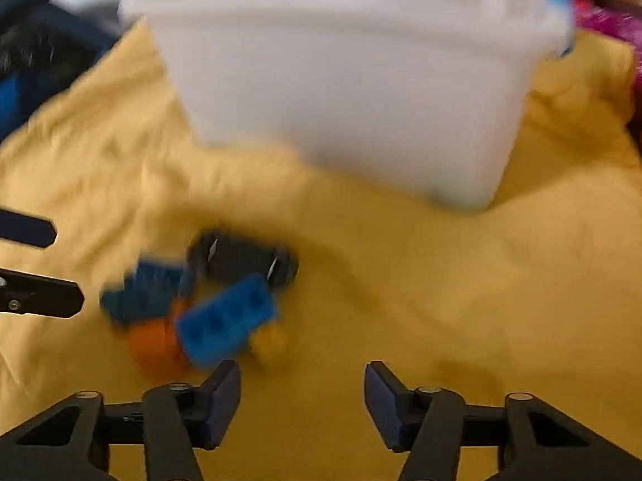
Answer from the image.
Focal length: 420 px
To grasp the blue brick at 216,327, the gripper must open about 3 cm.
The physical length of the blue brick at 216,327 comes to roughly 5 cm.
